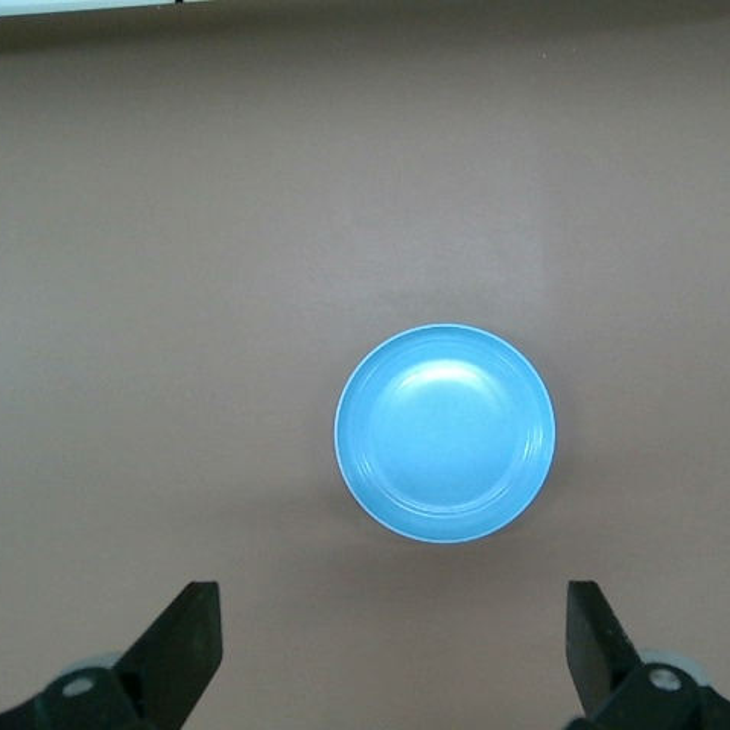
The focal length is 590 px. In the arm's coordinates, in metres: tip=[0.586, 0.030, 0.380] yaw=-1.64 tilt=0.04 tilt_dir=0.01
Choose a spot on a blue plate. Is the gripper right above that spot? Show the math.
Blue plate: at (446, 425)
Where the gripper would land: (423, 420)
Offset right in the image ~ 0.020 m
Offset up in the image ~ -0.005 m
Image right, in the arm's axes = (cos(yaw), sin(yaw)) = (cos(-1.64), sin(-1.64)) = (-0.069, -0.998)
Image up, in the arm's axes = (-sin(yaw), cos(yaw)) = (0.998, -0.069)
Move = offset right * image right + offset up * image up = 0.020 * (-0.069, -0.998) + (-0.005) * (0.998, -0.069) = (-0.006, -0.020) m
Target = tip + move = (0.586, 0.030) + (-0.006, -0.020) = (0.580, 0.010) m
Length of the move = sqrt((-0.006)**2 + (-0.020)**2) = 0.021 m
Lined up (within 0.02 m)? 0.021 >= 0.02, so no
